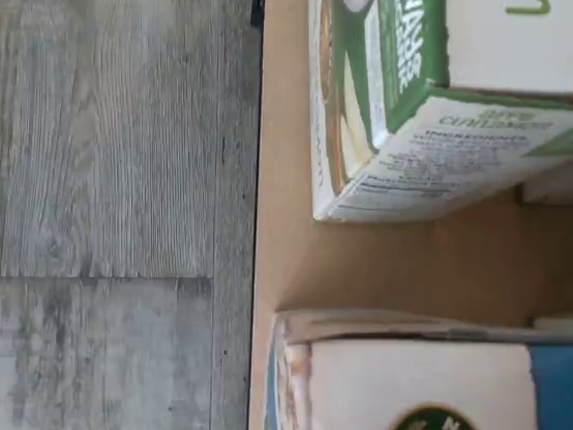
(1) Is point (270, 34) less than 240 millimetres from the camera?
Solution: no
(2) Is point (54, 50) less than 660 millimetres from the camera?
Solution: yes
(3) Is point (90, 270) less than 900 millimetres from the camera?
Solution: yes
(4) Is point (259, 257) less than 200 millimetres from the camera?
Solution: no
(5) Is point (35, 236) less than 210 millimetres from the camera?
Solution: no
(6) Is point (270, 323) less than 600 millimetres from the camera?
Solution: yes
